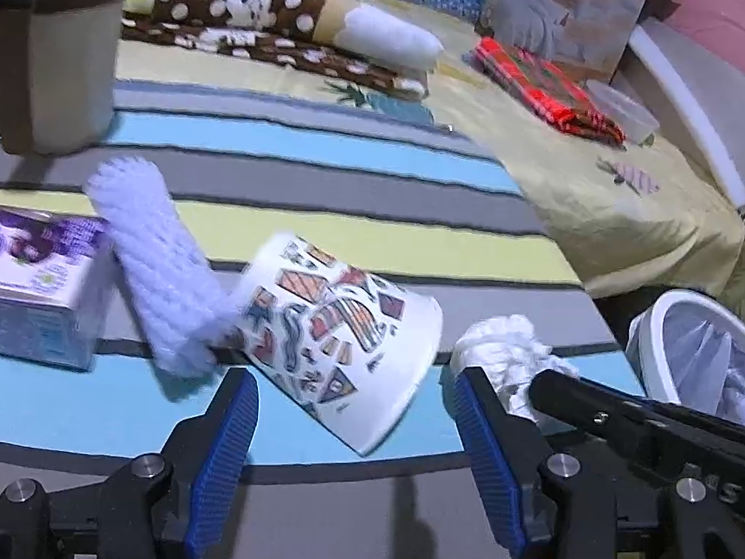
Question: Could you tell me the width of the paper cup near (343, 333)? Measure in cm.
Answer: Approximately 7.7 centimeters

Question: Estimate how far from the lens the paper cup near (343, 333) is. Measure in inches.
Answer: Approximately 6.5 inches

